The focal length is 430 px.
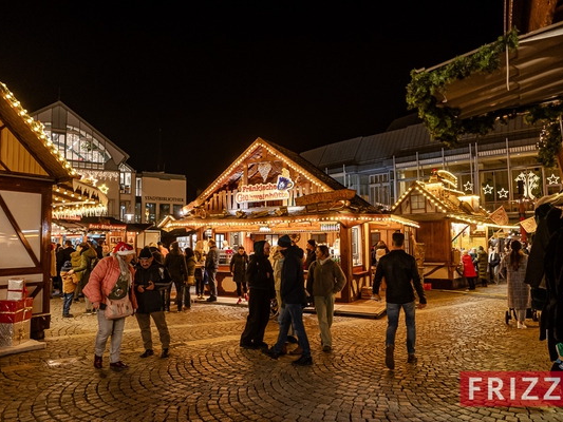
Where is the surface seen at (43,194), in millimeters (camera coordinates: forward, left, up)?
(8450, 4762, 328)

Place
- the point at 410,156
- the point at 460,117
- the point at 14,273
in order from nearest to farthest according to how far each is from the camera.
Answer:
1. the point at 460,117
2. the point at 14,273
3. the point at 410,156

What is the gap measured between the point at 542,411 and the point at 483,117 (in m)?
3.08

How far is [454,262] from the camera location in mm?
17997

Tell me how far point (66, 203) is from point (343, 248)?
8009mm

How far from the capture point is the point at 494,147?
100ft

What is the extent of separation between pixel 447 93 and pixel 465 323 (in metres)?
7.42

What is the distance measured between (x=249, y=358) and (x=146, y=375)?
1625 millimetres

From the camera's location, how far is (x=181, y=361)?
6.53m

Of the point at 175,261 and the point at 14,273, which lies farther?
the point at 175,261

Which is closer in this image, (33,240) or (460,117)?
(460,117)

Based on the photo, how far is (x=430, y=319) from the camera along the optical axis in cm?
1031

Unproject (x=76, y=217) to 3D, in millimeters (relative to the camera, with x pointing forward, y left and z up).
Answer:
(22208, 10765, -361)

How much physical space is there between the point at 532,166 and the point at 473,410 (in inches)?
1163

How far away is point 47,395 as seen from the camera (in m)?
5.05

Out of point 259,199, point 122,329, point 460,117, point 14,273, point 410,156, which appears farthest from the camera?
point 410,156

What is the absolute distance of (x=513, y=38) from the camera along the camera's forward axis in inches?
124

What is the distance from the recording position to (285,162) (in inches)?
602

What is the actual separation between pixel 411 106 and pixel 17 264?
760 cm

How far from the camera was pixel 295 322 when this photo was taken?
660cm

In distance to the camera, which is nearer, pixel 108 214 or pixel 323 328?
pixel 323 328

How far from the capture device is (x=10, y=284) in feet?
24.0

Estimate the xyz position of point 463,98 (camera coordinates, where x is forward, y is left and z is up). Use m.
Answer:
(3.83, -1.60, 0.99)
